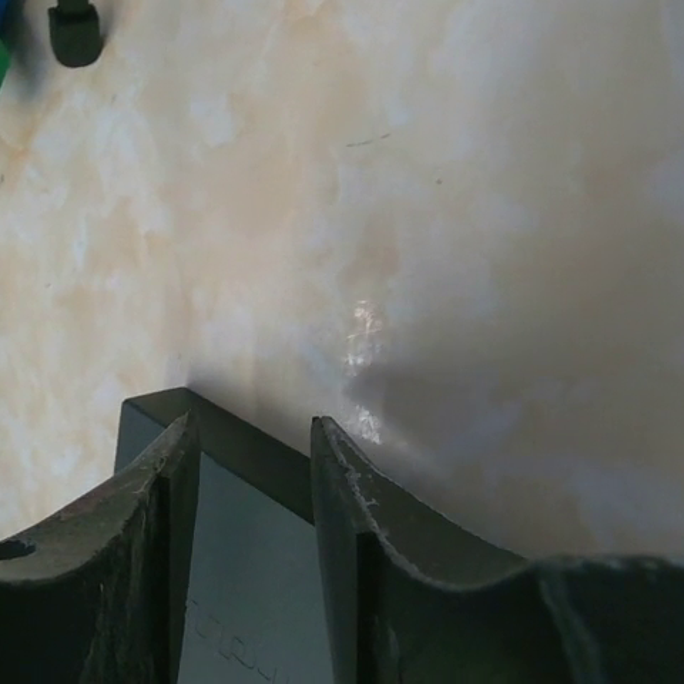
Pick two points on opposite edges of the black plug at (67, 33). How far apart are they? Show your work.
Physical size ≈ 1.6 cm
Edge pixels: (50, 35), (99, 31)
Apparent size = √((99 − 50)² + (35 − 31)²) = 49 px
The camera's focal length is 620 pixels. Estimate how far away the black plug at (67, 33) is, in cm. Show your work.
Distance from the camera = focal length × physical size ÷ apparent size = 620 × 1.6 ÷ 49 = 20.2 cm
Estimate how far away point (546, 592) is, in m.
0.035
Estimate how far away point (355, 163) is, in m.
0.152
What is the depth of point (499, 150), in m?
0.129
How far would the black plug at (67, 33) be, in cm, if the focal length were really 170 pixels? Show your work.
Distance from the camera = focal length × physical size ÷ apparent size = 170 × 1.6 ÷ 49 = 5.6 cm
